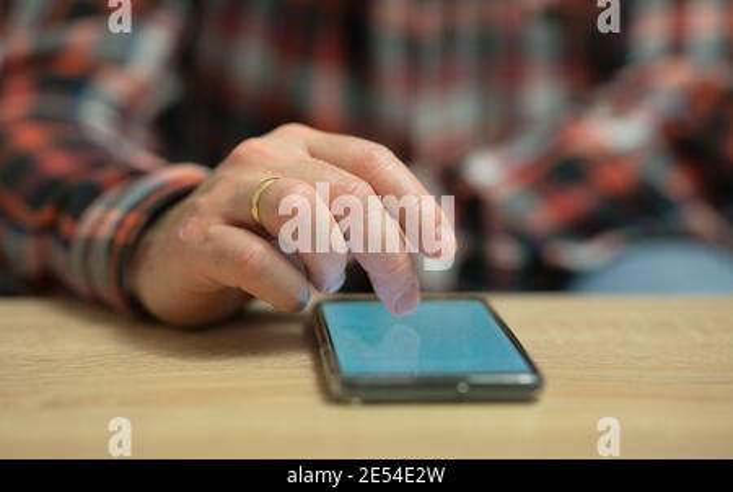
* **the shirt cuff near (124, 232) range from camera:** 67.8cm
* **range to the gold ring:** 60.1cm
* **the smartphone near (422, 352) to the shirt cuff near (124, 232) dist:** 18.4cm
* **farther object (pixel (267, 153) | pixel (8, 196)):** pixel (8, 196)
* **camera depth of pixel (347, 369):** 54.2cm
